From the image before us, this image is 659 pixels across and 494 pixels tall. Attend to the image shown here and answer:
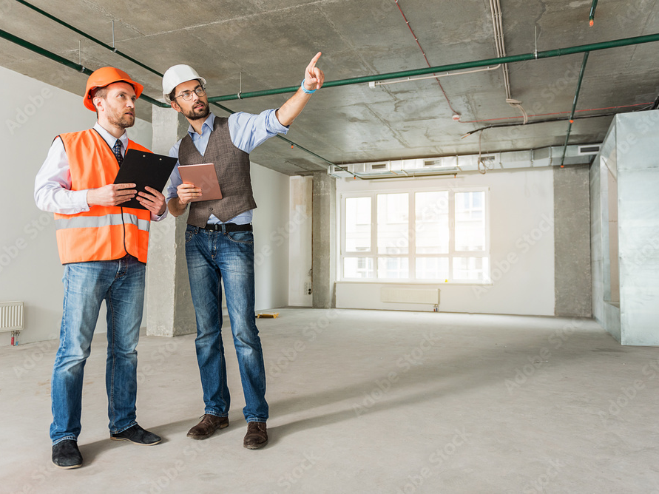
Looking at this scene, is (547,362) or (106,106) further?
(547,362)

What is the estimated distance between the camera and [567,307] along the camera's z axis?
8.59 meters

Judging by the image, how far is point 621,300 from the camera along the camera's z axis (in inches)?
201

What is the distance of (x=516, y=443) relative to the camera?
6.90 ft

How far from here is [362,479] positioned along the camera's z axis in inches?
67.9

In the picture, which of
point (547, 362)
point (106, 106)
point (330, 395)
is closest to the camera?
point (106, 106)

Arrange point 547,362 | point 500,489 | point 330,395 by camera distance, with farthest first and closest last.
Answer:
point 547,362, point 330,395, point 500,489

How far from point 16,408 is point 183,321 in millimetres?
3052

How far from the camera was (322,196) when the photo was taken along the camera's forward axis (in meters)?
10.4

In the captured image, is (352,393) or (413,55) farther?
(413,55)

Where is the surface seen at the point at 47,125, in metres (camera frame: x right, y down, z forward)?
(-3.14, -1.36, 5.34)

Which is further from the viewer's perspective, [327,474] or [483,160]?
[483,160]

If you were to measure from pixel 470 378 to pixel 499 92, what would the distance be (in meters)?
3.75

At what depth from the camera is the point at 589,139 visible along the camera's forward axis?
25.4 feet

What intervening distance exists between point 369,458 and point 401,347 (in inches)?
120

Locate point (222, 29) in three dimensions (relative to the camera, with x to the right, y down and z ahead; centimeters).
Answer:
(-95, -192, 422)

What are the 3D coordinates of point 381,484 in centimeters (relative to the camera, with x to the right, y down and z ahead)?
(18, 84, 168)

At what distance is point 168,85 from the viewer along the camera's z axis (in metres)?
2.04

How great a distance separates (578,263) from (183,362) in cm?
741

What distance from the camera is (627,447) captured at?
2051 mm

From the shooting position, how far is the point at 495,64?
15.0 ft

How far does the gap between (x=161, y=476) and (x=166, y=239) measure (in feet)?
13.9

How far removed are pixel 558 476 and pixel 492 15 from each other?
347cm
